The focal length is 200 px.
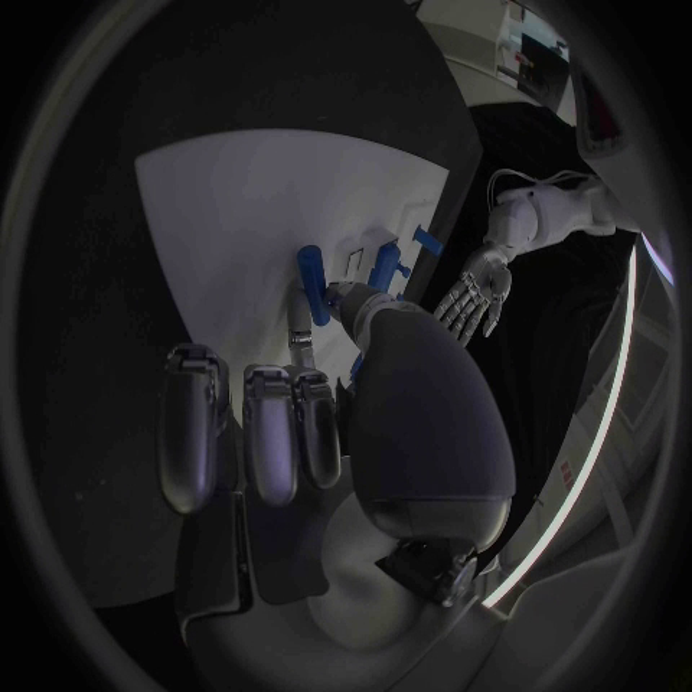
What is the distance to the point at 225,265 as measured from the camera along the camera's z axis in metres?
0.088

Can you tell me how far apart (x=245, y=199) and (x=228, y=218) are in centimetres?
1.1

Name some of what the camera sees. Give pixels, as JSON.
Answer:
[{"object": "block", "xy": [310, 273]}]

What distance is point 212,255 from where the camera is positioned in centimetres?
7.9

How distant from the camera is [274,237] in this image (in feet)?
0.332

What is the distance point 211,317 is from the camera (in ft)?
0.317

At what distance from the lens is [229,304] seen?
103mm

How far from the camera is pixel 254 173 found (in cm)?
7.1

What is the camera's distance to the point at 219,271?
3.41 inches

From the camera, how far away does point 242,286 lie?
0.339 feet

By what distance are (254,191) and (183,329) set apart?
68mm

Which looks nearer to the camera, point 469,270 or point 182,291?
point 182,291

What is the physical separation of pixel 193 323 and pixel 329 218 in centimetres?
10.1

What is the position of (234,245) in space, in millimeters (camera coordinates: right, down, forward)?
(-54, -40, 85)

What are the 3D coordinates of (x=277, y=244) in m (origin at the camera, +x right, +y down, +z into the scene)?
(-0.037, -0.048, 0.106)

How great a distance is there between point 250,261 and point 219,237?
0.023 metres
